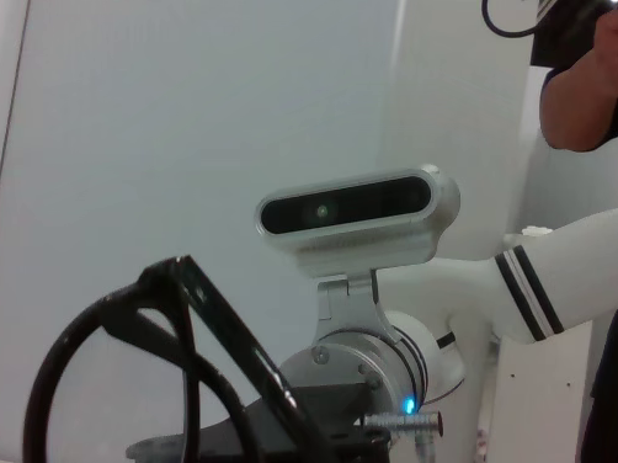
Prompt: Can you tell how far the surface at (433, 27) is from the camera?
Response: About 1702 mm

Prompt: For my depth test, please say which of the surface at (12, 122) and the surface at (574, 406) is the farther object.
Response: The surface at (574, 406)

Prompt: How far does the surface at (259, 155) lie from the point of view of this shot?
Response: About 759 mm

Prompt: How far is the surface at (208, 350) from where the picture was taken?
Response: About 755 mm

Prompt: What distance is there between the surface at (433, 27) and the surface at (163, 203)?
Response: About 1119 mm

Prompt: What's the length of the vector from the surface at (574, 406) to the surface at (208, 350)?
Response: About 1265 mm

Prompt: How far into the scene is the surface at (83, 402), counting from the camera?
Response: About 761 mm

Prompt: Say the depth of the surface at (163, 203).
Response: About 763 mm

